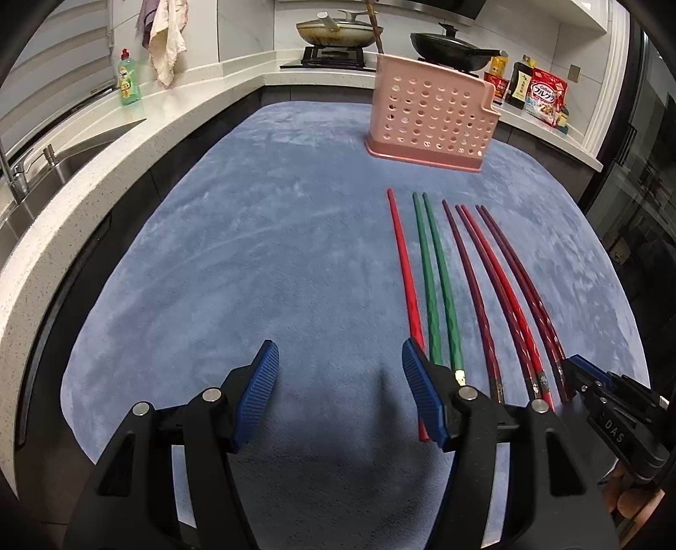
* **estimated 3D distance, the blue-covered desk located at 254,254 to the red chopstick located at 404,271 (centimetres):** 12
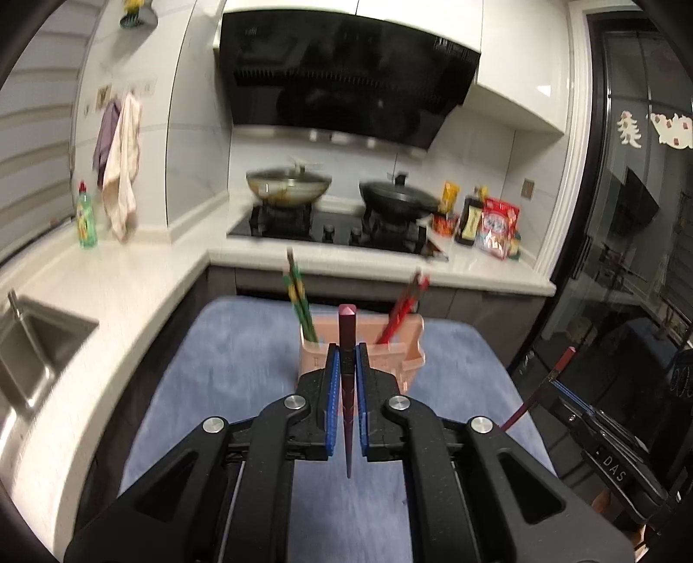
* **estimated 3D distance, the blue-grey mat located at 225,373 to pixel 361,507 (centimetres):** 31
